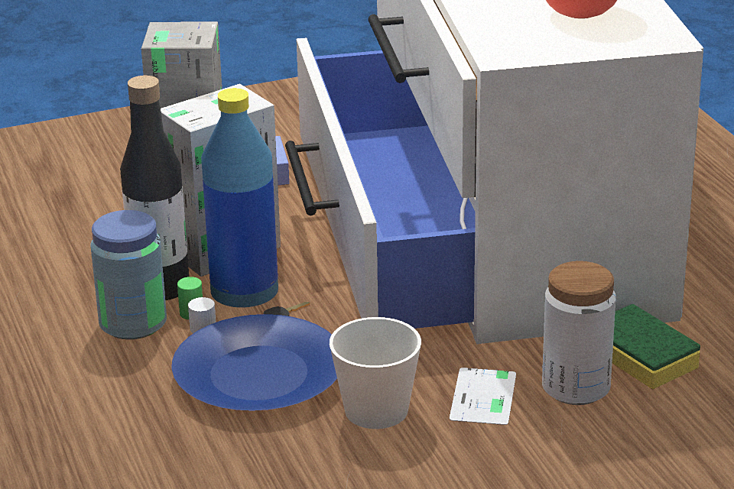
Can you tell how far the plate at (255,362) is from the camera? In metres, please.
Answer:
1.77
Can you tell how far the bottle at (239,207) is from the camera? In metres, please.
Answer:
1.81
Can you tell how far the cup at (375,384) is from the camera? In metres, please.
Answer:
1.64
